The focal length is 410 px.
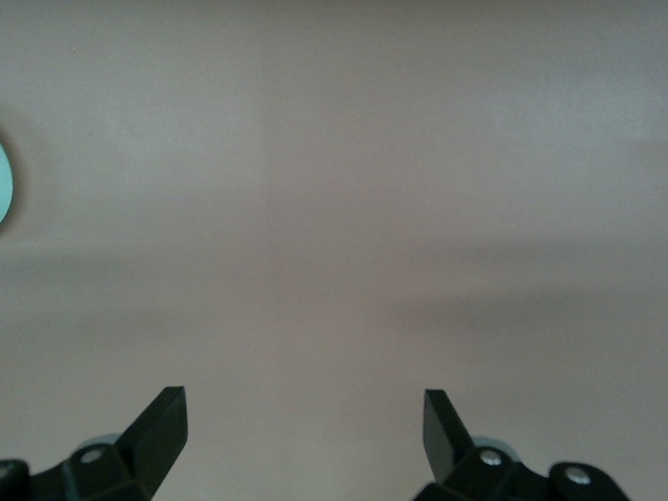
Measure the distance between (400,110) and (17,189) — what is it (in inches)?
19.89

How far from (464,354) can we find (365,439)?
192 millimetres

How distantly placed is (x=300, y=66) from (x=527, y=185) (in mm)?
325

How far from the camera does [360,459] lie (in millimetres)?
595

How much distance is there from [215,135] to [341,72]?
0.176 metres

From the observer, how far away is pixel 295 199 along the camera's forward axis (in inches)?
20.56

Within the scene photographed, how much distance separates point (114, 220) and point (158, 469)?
1.574ft

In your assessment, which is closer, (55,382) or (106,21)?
(106,21)

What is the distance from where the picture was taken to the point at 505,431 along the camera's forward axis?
58.6cm

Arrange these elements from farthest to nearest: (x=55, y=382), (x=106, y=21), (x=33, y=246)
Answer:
(x=55, y=382) → (x=33, y=246) → (x=106, y=21)

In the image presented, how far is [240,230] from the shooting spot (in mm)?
530

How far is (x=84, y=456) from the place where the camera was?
0.104 m

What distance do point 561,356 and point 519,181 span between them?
0.255 metres

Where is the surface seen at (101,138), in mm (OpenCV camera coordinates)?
(-299, -145, 510)

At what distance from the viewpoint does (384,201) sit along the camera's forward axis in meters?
0.523

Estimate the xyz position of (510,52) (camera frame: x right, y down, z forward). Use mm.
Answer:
(213, -244, 489)

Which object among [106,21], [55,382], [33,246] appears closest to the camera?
[106,21]

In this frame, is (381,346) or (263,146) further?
(381,346)

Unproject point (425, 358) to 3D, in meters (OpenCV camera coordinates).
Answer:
(0.124, 0.149, 0.564)

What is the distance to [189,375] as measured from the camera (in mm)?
570

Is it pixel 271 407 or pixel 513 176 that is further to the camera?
pixel 271 407

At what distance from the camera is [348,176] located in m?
0.517

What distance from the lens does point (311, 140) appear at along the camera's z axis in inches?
20.03
